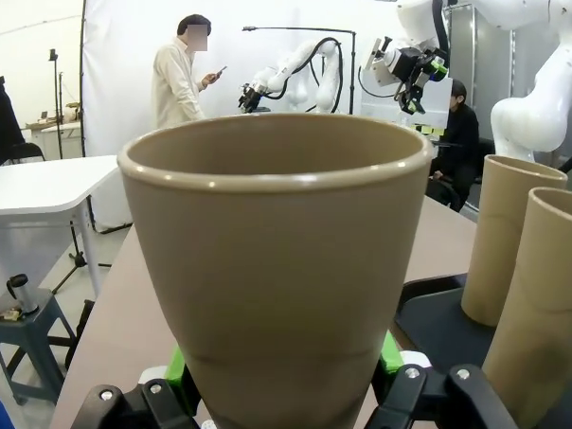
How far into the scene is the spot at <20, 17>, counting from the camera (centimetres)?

About 327.1 cm from the camera.

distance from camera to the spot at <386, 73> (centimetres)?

Somewhere near 67.8 cm.

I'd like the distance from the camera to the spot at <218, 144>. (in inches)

About 4.3 in.

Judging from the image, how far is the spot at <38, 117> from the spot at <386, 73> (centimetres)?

~492.4 cm

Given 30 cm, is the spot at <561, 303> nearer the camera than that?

yep

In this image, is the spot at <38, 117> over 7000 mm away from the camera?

nope

